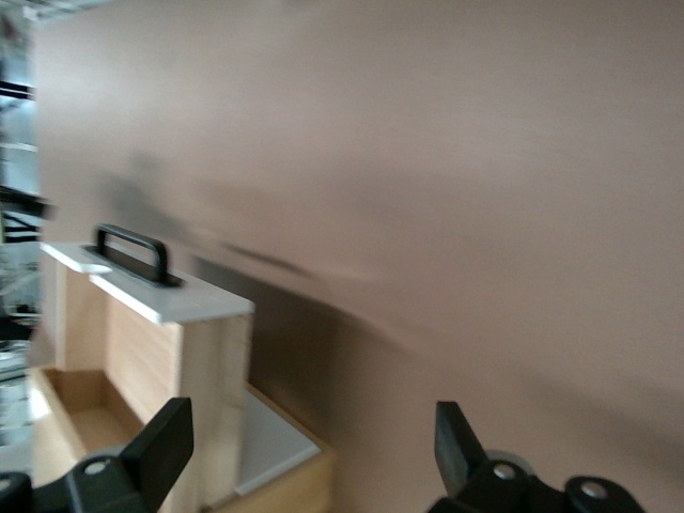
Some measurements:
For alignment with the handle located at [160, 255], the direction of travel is left.
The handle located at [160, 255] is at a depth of 385 millimetres.
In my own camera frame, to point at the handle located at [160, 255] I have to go up.
